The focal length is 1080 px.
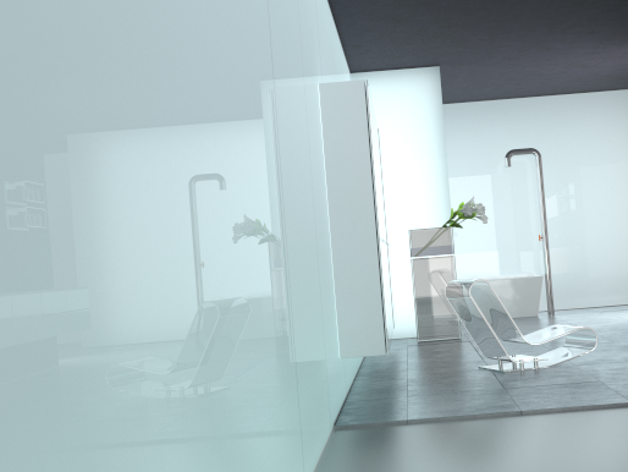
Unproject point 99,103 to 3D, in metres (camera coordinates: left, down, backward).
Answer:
(0.44, -0.27, -2.27)

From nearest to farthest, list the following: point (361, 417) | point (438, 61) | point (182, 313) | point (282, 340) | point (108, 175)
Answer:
point (108, 175), point (182, 313), point (282, 340), point (361, 417), point (438, 61)

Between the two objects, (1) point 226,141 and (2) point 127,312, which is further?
(1) point 226,141

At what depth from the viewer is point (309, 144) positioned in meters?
7.43

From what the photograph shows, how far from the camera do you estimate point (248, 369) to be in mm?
3960

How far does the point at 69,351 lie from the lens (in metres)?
1.95

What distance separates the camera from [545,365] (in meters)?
9.99

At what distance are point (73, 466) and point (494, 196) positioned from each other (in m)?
17.3

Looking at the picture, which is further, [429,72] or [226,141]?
[429,72]

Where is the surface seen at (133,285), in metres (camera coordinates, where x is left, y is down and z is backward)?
(0.40, 0.11, -2.43)

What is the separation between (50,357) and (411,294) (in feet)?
43.9

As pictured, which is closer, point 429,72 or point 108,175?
point 108,175

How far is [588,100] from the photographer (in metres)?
18.7

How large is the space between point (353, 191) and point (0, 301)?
23.3 ft

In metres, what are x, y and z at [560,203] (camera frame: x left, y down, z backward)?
(-4.31, -0.57, -18.70)

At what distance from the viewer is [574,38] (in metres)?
13.8

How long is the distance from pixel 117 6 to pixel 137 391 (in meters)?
0.86

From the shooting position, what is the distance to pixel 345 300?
8.68 meters

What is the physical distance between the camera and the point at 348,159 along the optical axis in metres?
8.71

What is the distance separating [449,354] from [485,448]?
6016mm

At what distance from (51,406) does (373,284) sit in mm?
6892

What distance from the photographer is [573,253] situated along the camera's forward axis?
18.7m

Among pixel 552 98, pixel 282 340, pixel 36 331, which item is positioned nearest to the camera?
pixel 36 331
